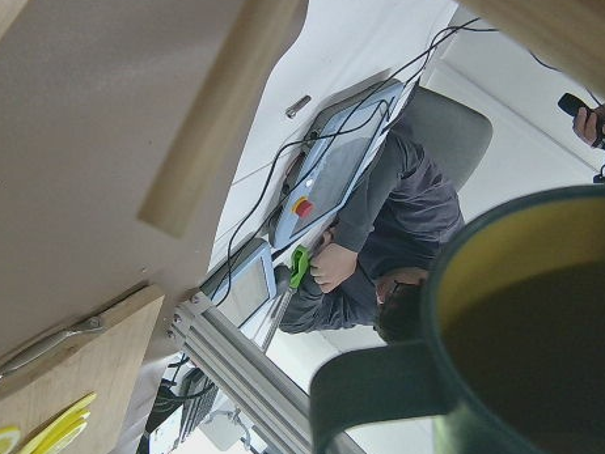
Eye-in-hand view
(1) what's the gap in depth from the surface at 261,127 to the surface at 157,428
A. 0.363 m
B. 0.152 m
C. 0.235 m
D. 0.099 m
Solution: A.
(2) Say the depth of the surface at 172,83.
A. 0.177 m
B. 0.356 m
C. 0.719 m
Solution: B.
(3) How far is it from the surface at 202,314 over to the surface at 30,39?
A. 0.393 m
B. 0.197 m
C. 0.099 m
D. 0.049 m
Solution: A.
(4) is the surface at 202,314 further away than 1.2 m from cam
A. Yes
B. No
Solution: B.
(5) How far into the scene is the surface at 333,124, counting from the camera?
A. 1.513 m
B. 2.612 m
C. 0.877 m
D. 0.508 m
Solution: C.
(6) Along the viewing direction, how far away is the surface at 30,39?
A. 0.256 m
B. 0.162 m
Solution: A.
